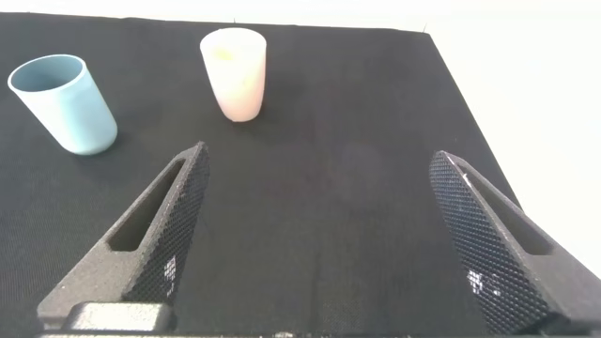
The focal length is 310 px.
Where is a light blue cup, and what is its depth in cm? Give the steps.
Position in the image: (51, 81)
Edges: (43, 124), (93, 80)
Span in the image = √((93 − 43)² + (124 − 80)²) = 67 px
True span ≈ 7.3 cm
Depth = focal length × true span / span in the image = 310 × 7.3 / 67 = 33.8 cm
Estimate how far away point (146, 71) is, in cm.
49.9
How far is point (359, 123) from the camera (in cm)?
45.0
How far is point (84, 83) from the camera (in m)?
0.327
